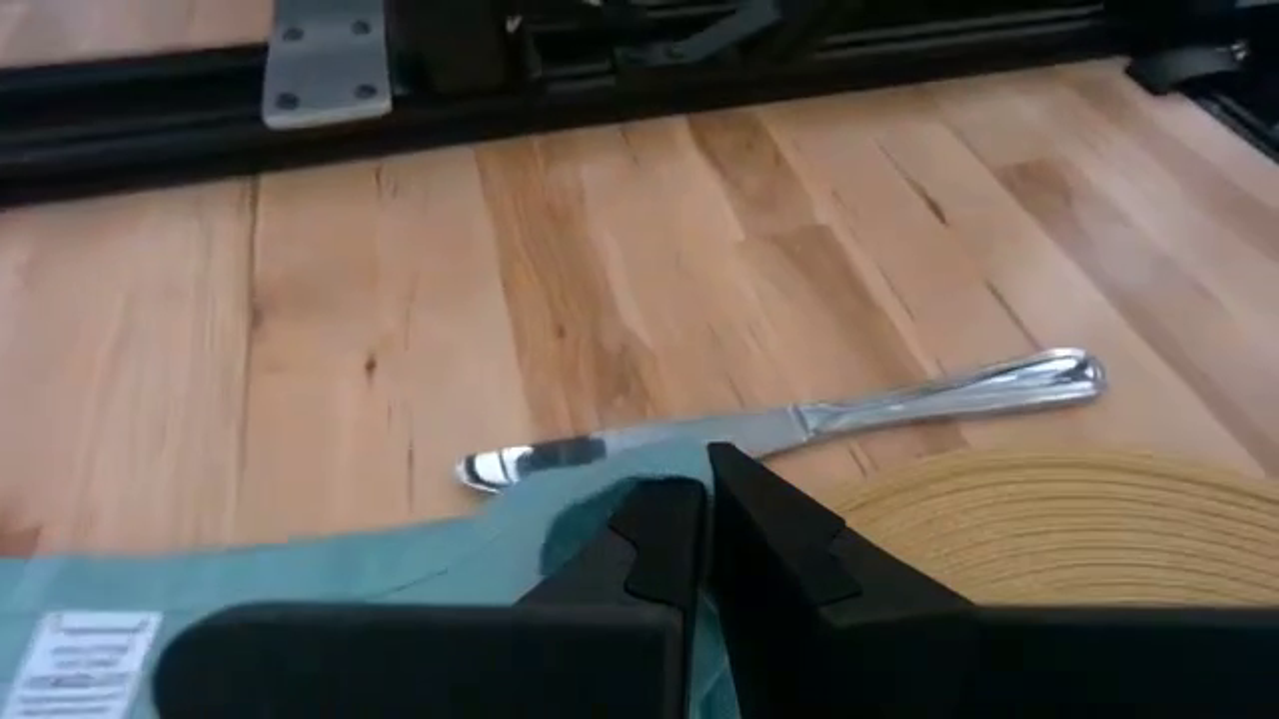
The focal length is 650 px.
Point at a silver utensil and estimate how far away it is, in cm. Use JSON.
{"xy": [1050, 380], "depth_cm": 21.2}
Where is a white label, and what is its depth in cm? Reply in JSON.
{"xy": [76, 678], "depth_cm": 15.4}
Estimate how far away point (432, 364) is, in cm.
21.4
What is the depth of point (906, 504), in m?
0.19
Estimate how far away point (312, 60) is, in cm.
27.5
